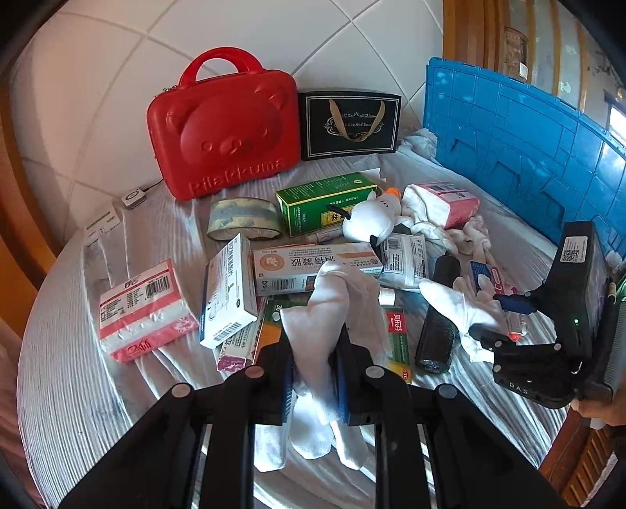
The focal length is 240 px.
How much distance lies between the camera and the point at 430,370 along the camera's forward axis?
0.196 m

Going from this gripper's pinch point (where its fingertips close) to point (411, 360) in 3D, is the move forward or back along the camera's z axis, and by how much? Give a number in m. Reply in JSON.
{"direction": "forward", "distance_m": 0.080}

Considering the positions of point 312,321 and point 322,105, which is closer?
point 312,321

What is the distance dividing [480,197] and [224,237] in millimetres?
528

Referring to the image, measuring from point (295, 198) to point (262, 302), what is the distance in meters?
0.155

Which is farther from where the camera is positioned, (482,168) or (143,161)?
(143,161)

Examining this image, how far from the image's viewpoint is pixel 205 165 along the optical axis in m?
0.378

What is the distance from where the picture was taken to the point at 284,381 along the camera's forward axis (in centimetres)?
7.5

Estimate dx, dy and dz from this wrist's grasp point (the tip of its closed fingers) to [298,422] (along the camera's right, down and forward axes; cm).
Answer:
(-0.6, 4.5, -2.7)

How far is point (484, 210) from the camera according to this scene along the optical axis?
40.0cm

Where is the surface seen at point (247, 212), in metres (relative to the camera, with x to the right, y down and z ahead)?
(-0.084, -0.069, 0.305)

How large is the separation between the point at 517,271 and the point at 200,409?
436mm

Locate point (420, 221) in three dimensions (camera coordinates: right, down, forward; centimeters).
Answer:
(16.4, -6.6, 33.3)

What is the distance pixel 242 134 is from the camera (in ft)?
1.204

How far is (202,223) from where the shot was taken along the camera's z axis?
37.3 centimetres

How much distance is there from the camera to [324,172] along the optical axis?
1.650ft

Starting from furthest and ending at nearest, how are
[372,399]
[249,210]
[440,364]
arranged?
[249,210], [440,364], [372,399]

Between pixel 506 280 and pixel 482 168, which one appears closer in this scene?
pixel 506 280

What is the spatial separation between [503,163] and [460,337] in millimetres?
379

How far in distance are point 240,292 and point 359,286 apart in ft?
0.380

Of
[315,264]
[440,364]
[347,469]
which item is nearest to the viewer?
[347,469]

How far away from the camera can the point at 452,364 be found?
0.665 feet

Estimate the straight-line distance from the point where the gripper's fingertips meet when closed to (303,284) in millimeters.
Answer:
125

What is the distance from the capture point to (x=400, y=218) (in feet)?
1.035

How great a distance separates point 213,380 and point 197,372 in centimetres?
2.0

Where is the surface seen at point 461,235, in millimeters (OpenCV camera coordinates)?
(217, -42, 299)

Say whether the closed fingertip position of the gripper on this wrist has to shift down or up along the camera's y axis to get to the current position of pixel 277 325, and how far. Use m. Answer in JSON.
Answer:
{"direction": "down", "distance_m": 0.022}
